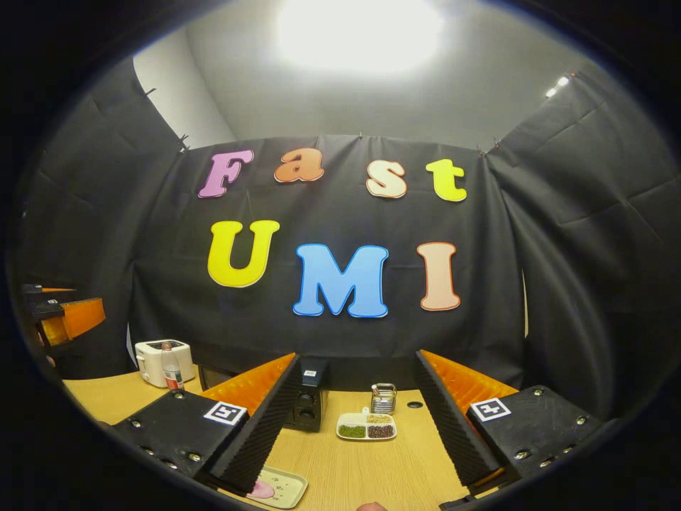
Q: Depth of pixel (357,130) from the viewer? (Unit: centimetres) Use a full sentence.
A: Pixel (357,130) appears at a camera distance of 248.2 centimetres.
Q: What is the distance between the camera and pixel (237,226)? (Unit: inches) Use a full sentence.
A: The distance from the camera to pixel (237,226) is 37.4 inches.
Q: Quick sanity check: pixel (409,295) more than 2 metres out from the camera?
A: nope
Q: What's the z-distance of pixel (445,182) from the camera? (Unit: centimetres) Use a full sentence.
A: Pixel (445,182) has a depth from the camera of 98.3 centimetres.
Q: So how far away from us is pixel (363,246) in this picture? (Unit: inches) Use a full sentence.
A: From the viewpoint of this photo, pixel (363,246) is 34.4 inches away.
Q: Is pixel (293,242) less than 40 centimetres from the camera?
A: nope
